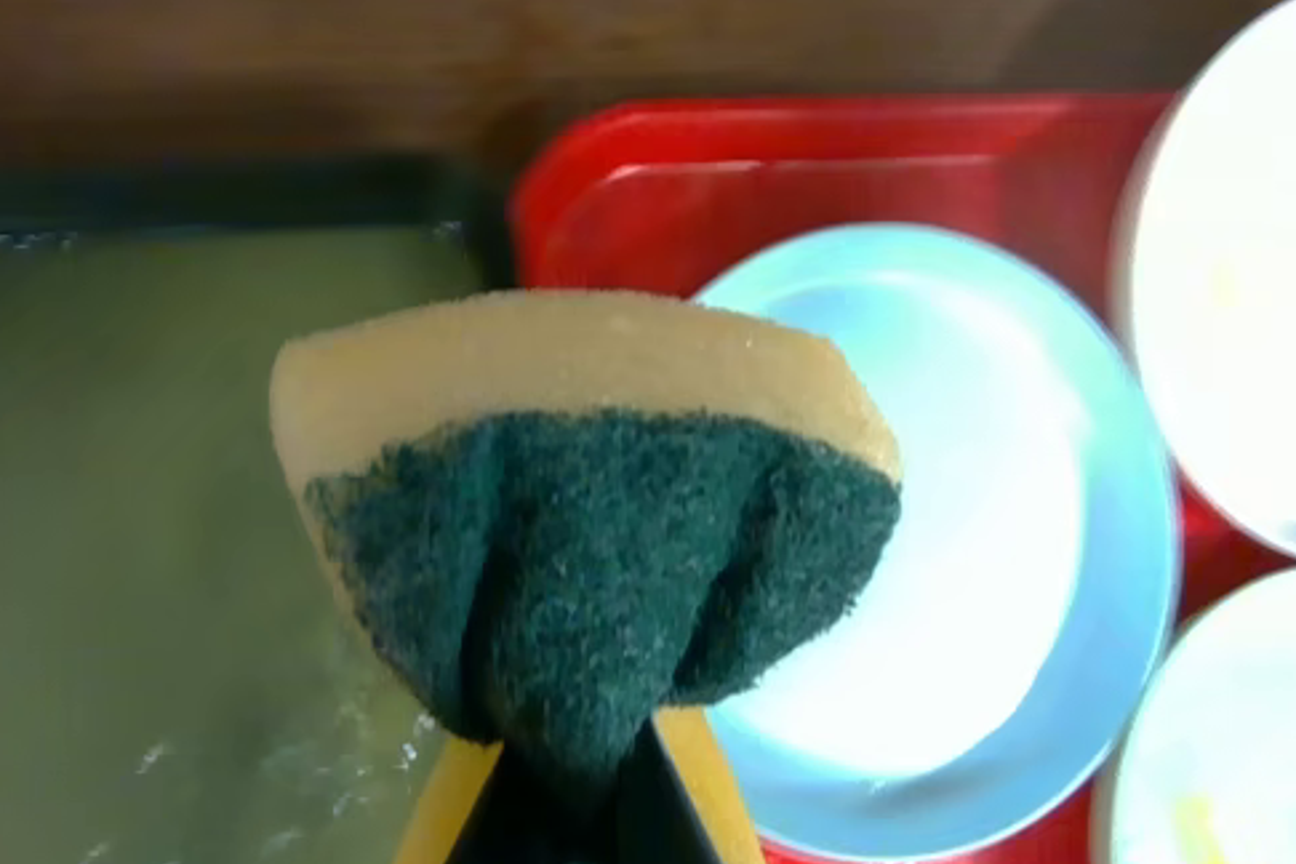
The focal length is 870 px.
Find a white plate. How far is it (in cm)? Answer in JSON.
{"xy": [929, 724], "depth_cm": 27.3}
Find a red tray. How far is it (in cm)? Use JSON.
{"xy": [676, 182], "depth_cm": 26.7}
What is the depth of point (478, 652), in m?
0.07
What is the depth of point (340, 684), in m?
0.24
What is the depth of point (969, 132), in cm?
27.8
